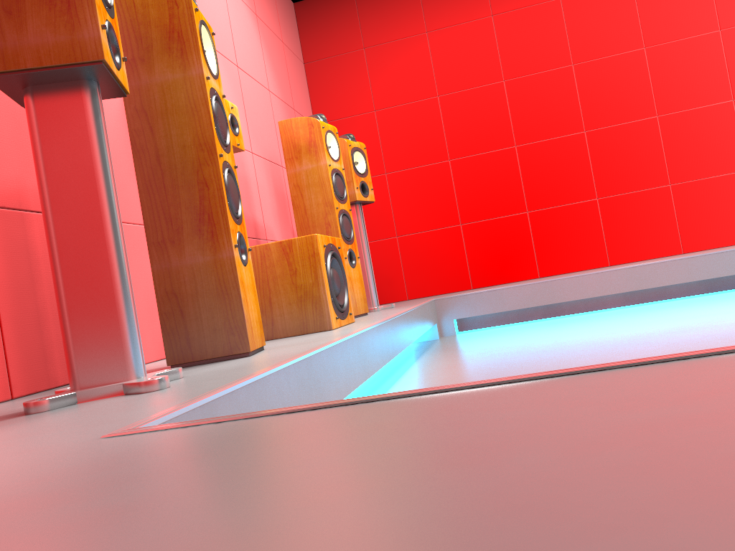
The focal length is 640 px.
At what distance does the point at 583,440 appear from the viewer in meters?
0.40

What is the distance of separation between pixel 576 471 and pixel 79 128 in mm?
1230

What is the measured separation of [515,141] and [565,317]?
1.49 m

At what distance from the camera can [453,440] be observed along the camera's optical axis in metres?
0.46

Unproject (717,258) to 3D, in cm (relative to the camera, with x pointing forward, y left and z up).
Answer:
(374, -205, 10)

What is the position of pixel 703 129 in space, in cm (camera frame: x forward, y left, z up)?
(447, -236, 103)

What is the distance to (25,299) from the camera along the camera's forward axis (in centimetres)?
171

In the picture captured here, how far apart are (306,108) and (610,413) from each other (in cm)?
473

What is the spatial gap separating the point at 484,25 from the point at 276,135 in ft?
6.24

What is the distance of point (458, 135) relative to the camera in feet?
15.9

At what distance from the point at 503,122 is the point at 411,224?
40.4 inches

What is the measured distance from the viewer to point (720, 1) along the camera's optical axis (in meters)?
4.45

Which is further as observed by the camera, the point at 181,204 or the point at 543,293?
the point at 543,293

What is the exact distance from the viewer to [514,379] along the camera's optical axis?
0.65 metres

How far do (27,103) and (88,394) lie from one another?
593 millimetres

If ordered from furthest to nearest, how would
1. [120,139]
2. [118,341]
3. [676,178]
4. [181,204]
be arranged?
[676,178]
[120,139]
[181,204]
[118,341]

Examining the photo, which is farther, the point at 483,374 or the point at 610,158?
the point at 610,158

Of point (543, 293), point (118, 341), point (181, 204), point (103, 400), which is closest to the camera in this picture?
point (103, 400)

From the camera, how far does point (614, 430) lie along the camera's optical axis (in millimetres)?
411

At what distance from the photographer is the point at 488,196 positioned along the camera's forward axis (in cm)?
479

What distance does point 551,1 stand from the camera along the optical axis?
184 inches

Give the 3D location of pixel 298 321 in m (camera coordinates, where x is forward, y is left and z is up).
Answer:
(2.36, 0.26, -0.17)

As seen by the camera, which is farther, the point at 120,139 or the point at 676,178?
the point at 676,178
